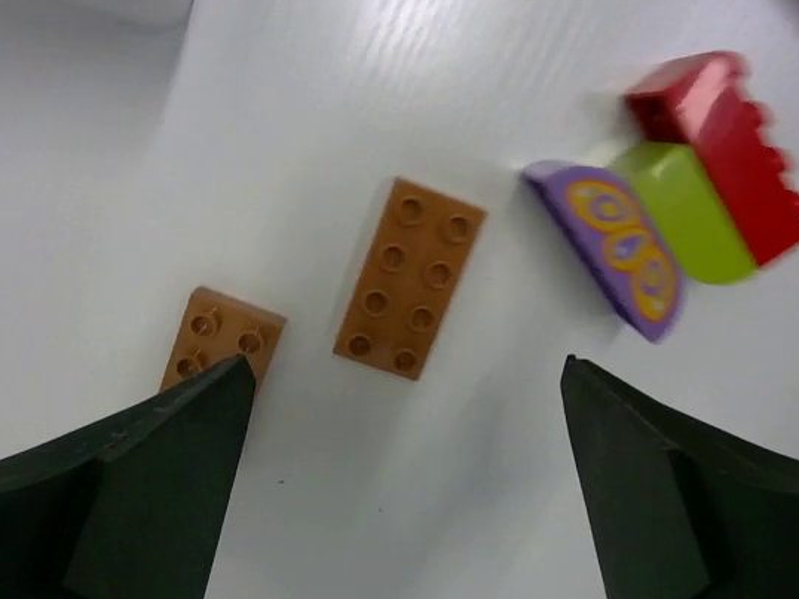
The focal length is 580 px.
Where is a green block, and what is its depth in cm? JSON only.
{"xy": [666, 174], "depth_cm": 16.4}
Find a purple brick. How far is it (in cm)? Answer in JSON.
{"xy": [602, 219], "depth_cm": 16.6}
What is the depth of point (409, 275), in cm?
19.1
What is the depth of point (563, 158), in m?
0.191
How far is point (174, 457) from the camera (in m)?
0.106
